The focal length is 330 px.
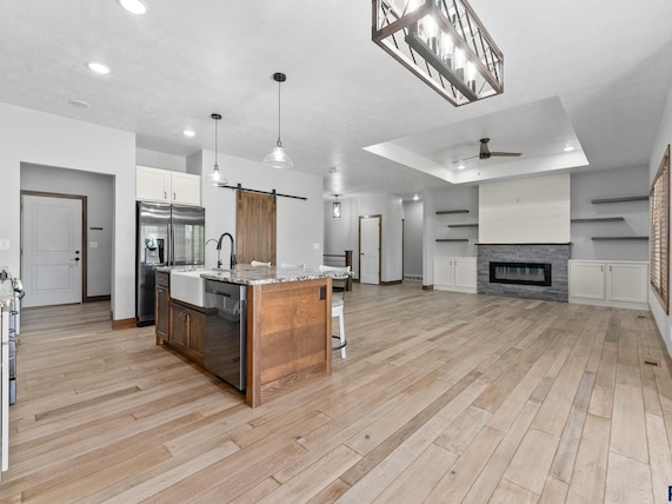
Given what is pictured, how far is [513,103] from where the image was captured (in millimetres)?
3622

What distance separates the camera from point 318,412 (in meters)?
2.25

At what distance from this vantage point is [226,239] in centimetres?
575

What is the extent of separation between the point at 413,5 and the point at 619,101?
346cm

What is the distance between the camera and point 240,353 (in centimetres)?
242

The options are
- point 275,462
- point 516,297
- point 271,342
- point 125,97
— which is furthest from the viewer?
point 516,297

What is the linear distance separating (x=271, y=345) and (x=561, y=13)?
3.07 metres

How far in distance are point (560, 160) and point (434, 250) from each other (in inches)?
137

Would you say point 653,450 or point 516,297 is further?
point 516,297

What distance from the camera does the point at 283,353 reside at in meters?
2.54

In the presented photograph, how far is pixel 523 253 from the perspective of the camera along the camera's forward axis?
23.5ft

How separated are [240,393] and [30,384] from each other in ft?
5.66

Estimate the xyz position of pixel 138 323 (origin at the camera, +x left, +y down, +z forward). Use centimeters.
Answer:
(274, 99, 468)

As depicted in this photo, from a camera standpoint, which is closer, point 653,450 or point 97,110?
point 653,450

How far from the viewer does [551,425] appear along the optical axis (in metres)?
2.06

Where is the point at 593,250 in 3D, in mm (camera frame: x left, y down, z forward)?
(-5231, -36, 6619)

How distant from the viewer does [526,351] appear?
3507 millimetres

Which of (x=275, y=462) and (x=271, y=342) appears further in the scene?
(x=271, y=342)

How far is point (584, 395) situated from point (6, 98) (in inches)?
245

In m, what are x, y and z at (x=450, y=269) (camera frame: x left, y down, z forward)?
(-2.91, 0.43, 8.38)

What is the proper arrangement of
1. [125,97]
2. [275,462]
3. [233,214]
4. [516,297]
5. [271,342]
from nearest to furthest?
[275,462] < [271,342] < [125,97] < [233,214] < [516,297]

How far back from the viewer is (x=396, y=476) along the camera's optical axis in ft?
5.33

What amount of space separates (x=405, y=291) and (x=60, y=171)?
744 cm
